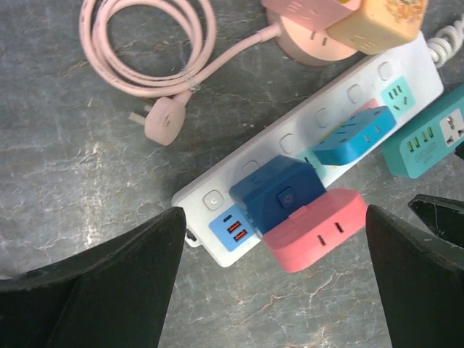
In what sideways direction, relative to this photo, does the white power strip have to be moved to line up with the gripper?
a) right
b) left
b

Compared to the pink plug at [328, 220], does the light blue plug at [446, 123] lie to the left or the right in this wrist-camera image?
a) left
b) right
b

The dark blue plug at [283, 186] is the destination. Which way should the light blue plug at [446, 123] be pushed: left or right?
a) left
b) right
a

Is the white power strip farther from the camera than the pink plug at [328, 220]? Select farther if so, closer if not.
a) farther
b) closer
a

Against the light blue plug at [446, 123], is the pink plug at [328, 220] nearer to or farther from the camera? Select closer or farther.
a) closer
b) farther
a

